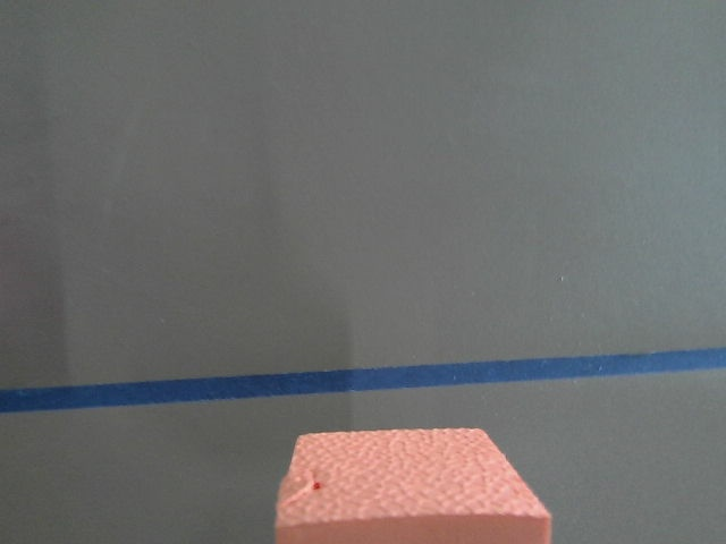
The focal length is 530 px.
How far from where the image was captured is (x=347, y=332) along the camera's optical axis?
0.215 m

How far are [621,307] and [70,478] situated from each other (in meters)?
0.235

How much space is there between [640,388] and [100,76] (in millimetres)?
258

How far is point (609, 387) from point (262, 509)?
0.153m

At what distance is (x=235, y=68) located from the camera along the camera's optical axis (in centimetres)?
21.3

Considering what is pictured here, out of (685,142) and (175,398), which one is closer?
(175,398)

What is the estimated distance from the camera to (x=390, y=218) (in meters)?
0.217

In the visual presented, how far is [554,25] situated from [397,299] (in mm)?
135

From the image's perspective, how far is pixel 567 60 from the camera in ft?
0.738

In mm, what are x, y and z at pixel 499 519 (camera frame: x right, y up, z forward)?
(29, -52, 111)

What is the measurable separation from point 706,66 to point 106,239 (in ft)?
0.870

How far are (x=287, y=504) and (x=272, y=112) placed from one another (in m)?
0.153

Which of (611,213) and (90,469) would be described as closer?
(90,469)

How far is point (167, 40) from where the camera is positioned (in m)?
0.210

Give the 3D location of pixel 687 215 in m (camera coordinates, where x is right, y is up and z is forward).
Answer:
(0.142, 0.026, 0.230)

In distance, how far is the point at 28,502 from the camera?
20.3 centimetres

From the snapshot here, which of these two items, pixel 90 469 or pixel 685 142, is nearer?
pixel 90 469

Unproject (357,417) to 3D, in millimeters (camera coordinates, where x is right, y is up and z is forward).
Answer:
(-2, -58, 214)

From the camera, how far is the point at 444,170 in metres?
0.220

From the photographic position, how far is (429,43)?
0.722 ft

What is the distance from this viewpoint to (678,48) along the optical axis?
23.0 cm
